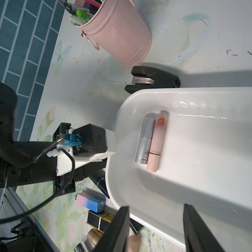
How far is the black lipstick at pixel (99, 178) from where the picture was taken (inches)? 12.1 inches
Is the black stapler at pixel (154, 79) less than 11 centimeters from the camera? No
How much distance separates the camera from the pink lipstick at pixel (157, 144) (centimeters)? 23.2 centimeters
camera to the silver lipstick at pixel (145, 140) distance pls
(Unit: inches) 9.6 inches
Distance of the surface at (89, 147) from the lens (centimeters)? 16.3 centimeters
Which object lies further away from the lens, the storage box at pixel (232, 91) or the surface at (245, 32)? The surface at (245, 32)
